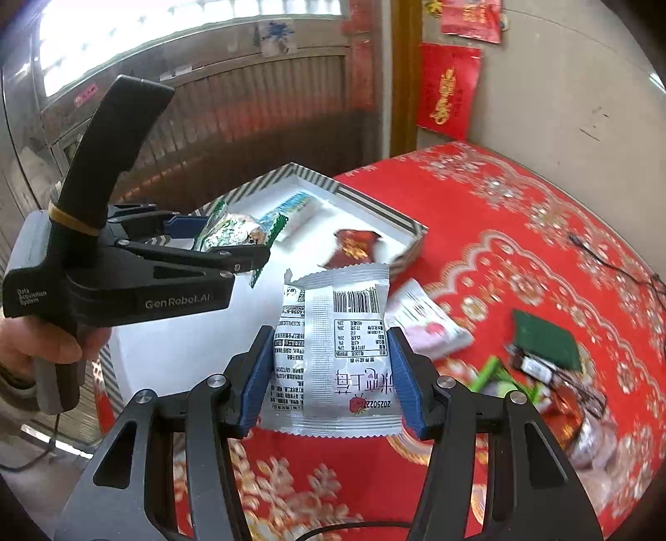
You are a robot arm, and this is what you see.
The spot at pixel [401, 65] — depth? ~18.6 inches
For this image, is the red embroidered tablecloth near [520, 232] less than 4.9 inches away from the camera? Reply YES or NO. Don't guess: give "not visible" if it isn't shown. NO
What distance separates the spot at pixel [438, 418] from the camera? ~2.5 inches
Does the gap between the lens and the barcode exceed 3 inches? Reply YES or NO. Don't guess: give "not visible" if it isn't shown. YES
